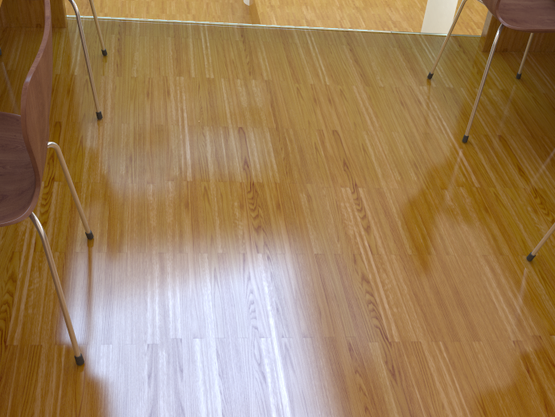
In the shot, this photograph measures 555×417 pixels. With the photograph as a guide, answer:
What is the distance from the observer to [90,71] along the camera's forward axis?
2.24 m

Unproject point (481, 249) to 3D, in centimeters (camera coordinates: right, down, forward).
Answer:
(57, 11, 198)

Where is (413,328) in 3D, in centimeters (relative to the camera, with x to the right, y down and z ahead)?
(34, 30, 175)

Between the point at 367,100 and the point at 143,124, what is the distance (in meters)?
0.79

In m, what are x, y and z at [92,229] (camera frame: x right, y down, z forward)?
(-0.50, 0.06, 1.94)

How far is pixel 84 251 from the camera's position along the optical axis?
6.15ft

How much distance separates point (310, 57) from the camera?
8.99 ft

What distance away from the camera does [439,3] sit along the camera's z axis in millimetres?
2869

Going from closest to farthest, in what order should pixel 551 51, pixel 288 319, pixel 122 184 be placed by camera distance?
pixel 288 319
pixel 122 184
pixel 551 51

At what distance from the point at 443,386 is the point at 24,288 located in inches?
40.6

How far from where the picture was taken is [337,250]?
1939 millimetres

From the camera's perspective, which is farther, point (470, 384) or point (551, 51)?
point (551, 51)

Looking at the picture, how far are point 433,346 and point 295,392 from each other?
0.37 metres

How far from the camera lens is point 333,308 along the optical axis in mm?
1779

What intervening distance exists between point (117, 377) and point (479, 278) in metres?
0.97

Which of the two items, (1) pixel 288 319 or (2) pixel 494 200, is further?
(2) pixel 494 200

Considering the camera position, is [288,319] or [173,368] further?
[288,319]

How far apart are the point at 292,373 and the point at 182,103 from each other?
115 cm

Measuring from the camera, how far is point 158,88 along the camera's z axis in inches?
98.1

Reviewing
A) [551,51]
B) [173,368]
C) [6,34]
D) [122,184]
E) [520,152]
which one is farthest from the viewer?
[551,51]

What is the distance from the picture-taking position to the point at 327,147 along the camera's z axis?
2.30 m

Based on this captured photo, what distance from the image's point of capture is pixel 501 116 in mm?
2522

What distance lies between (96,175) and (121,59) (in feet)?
2.21
